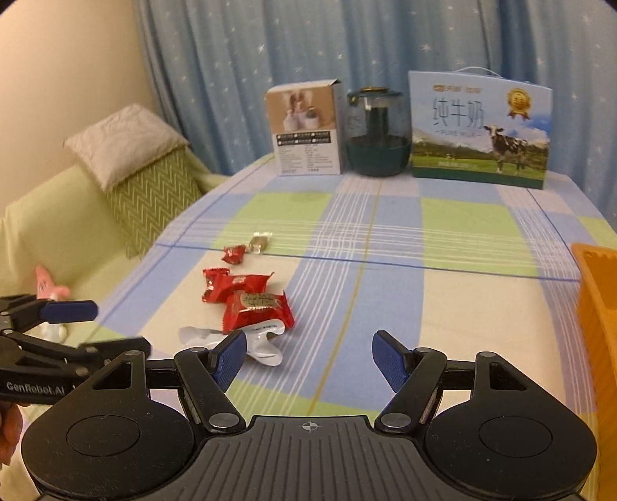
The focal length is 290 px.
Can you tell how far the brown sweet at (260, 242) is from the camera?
Roughly 15.4 inches.

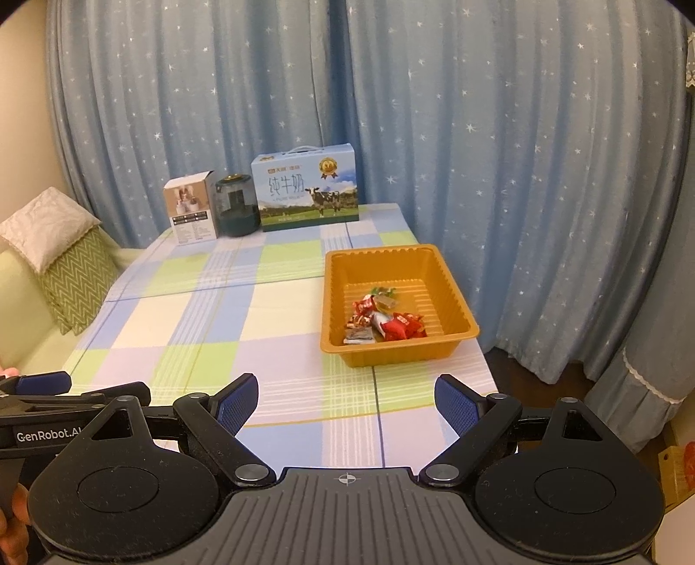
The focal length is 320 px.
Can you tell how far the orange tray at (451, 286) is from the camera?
Roughly 20.0 inches.

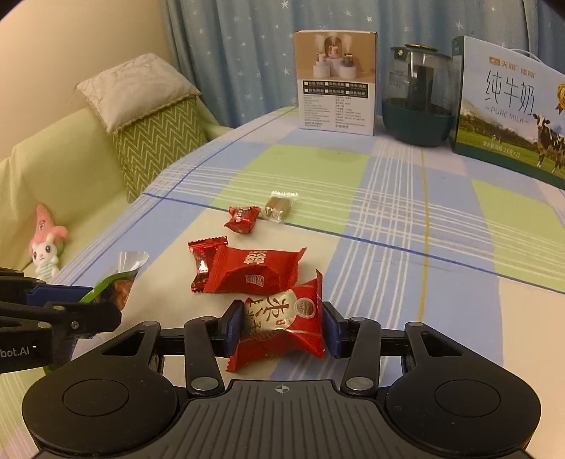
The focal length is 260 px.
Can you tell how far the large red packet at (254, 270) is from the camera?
Roughly 6.8 inches.

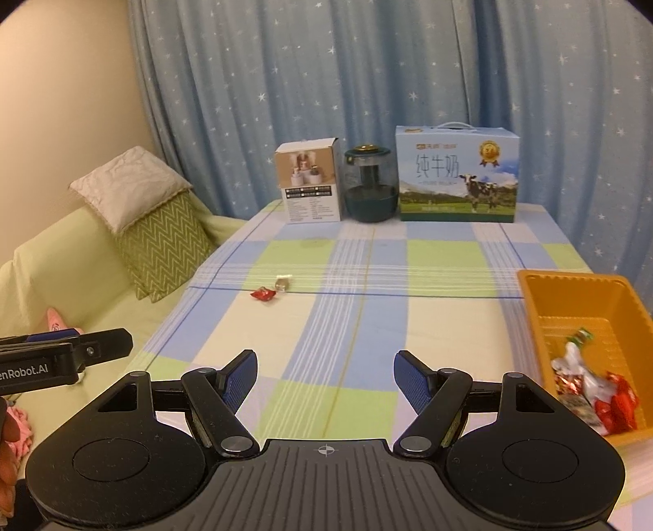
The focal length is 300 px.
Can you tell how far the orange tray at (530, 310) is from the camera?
Roughly 12.2 inches.

